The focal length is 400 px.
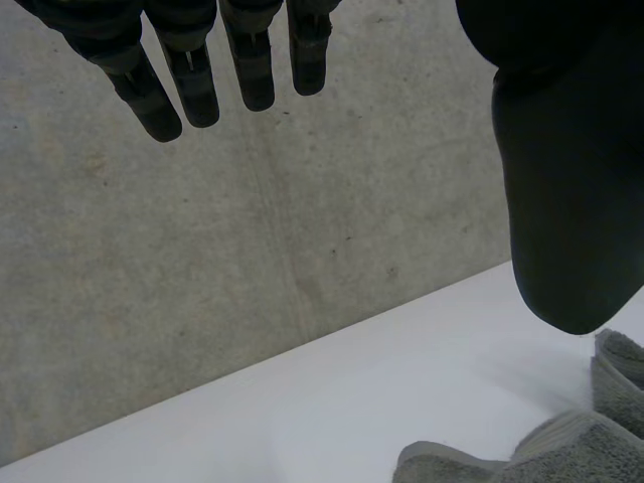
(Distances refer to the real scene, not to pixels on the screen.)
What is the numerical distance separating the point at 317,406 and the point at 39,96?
608 mm

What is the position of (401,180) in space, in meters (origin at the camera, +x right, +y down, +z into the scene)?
(0.162, -0.132, 0.810)

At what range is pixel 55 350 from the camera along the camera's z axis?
614 millimetres

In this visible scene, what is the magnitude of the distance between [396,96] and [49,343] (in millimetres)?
756

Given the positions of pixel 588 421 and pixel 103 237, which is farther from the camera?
pixel 103 237

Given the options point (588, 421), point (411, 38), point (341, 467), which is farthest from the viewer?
point (411, 38)

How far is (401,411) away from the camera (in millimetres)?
470

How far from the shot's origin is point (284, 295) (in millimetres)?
739

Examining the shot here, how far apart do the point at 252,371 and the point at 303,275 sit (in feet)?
0.64

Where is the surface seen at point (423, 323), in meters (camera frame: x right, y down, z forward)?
(0.179, 0.140, 0.704)

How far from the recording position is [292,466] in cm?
42.6

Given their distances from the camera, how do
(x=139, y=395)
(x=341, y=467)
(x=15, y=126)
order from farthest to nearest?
(x=139, y=395)
(x=15, y=126)
(x=341, y=467)

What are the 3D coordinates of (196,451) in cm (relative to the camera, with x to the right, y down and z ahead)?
(-16.1, 26.4, 50.0)

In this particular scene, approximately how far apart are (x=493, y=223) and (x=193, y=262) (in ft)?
2.16

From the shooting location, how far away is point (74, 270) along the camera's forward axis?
2.021 ft

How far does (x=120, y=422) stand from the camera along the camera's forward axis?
0.64 meters

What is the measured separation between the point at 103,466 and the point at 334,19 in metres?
0.82

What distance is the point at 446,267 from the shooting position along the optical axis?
0.86 m

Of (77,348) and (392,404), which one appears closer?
(392,404)

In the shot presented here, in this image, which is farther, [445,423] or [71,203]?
[71,203]

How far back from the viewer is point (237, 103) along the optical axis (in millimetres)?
686

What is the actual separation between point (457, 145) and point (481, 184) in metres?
0.11

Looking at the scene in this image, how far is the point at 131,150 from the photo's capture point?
634 millimetres
